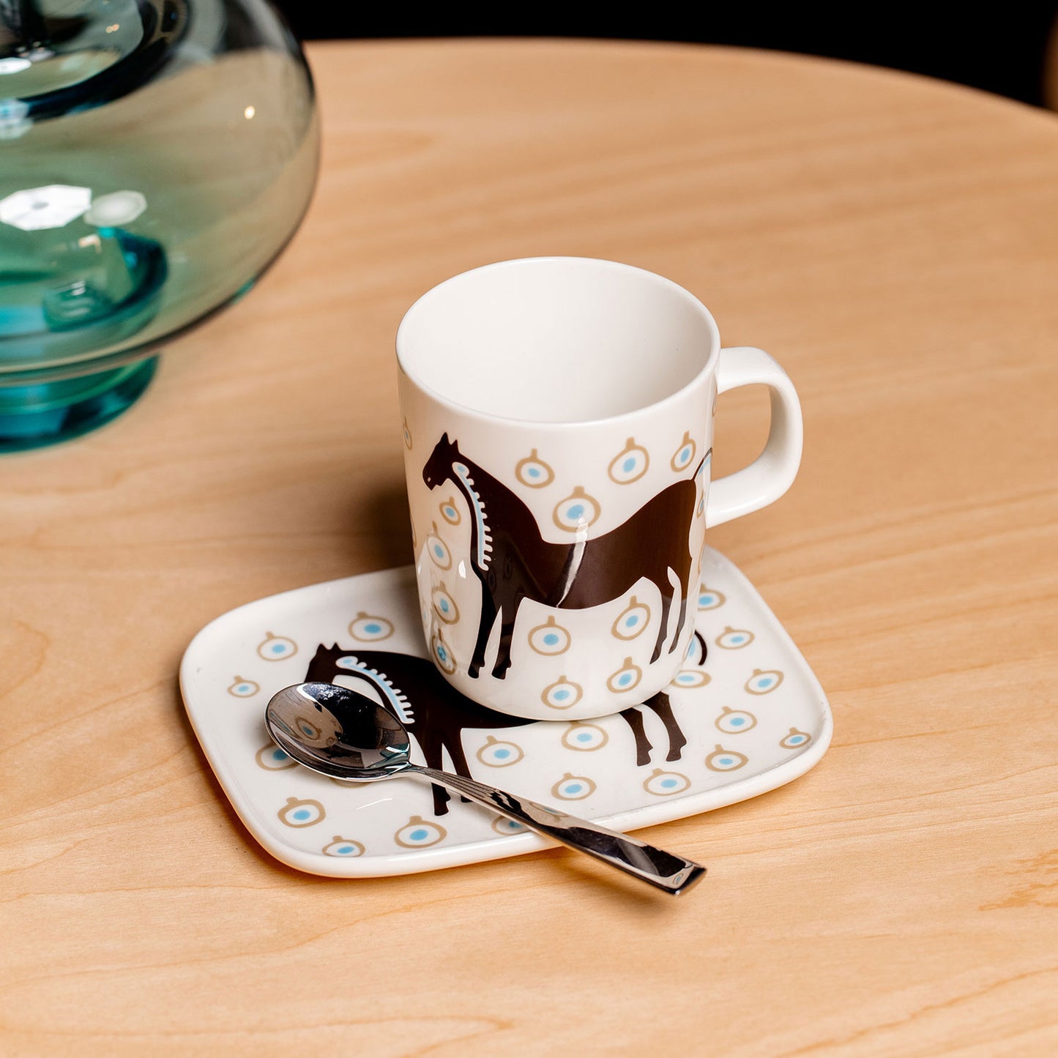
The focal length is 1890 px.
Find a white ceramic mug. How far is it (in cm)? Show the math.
Position in the image: (572, 476)
Edge pixels: (553, 717), (587, 261)
Apparent size = √((587 - 553)² + (717 - 261)²) = 457 px
Actual size ≈ 11.4 cm
Distance = focal length · actual size / apparent size = 1890 · 11.4 / 457 = 47.1 cm
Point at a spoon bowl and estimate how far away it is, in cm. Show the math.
Position in the image: (337, 732)
Edge pixels: (268, 706), (409, 760)
Apparent size = √((409 - 268)² + (760 - 706)²) = 151 px
Actual size ≈ 3.8 cm
Distance = focal length · actual size / apparent size = 1890 · 3.8 / 151 = 47.6 cm
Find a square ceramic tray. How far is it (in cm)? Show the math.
Position in the image: (534, 760)
Edge pixels: (201, 734), (831, 723)
Apparent size = √((831 - 201)² + (734 - 723)²) = 630 px
Actual size ≈ 16.0 cm
Distance = focal length · actual size / apparent size = 1890 · 16.0 / 630 = 48.0 cm
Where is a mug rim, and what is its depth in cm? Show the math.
Position in the image: (570, 423)
Edge pixels: (398, 347), (718, 344)
Apparent size = √((718 - 398)² + (347 - 344)²) = 320 px
Actual size ≈ 7.6 cm
Distance = focal length · actual size / apparent size = 1890 · 7.6 / 320 = 44.9 cm
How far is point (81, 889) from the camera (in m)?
0.45
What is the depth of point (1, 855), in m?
0.46
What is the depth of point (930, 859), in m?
0.45
